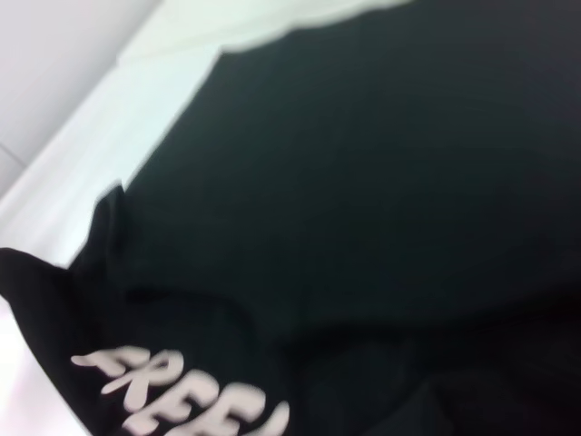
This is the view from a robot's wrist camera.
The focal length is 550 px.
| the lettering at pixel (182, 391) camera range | 34.8 centimeters |
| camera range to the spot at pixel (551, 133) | 31.7 centimeters |
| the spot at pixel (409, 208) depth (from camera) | 34.2 centimeters |
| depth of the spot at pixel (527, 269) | 27.2 centimeters |
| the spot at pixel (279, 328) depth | 33.5 centimeters |
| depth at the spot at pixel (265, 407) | 30.7 centimeters |
